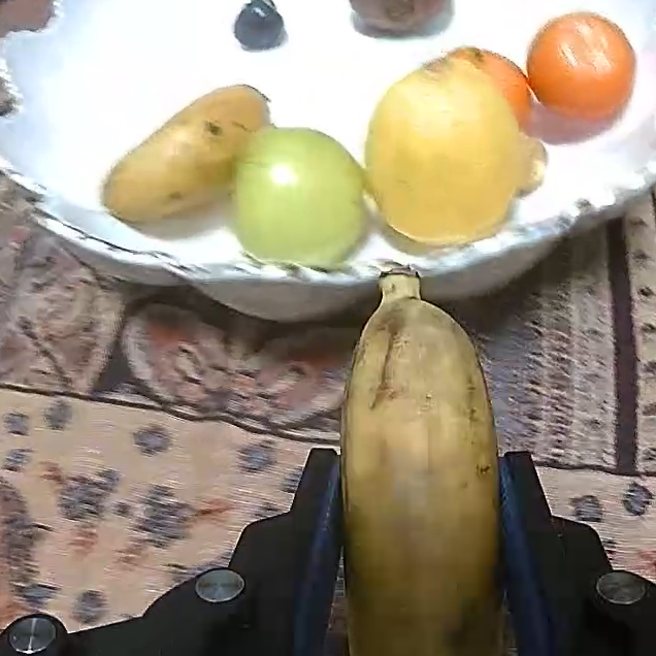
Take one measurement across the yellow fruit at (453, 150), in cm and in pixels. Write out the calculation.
Physical size ≈ 5.2 cm
Edge pixels: (374, 199), (513, 115)
Size in pixels = √((513 − 374)² + (199 − 115)²) = 162 px
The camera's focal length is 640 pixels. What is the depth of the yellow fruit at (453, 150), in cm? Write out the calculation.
Distance from the camera = focal length × physical size ÷ size in pixels = 640 × 5.2 ÷ 162 = 20.5 cm
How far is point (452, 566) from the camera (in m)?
0.10
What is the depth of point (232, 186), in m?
0.20
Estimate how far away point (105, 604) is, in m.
0.16
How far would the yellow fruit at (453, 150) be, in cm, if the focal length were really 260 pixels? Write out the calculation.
Distance from the camera = focal length × physical size ÷ size in pixels = 260 × 5.2 ÷ 162 = 8.3 cm
